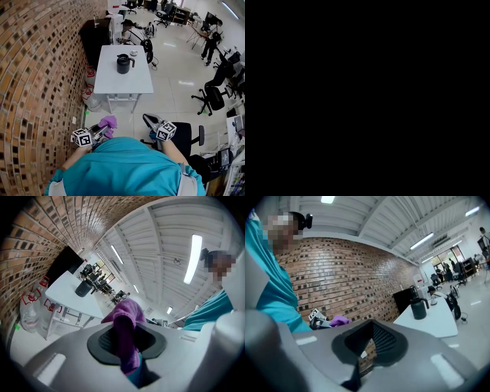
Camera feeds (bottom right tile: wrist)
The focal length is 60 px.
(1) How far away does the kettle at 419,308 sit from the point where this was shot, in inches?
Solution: I'd estimate 18.3 inches.
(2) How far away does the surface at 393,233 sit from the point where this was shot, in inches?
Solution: I'd estimate 59.8 inches.
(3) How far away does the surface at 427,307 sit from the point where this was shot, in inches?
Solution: I'd estimate 16.3 inches.
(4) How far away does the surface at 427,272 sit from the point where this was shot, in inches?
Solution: I'd estimate 150.0 inches.
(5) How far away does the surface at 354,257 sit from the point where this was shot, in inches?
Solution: I'd estimate 41.4 inches.
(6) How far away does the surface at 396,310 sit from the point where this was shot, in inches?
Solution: I'd estimate 49.8 inches.
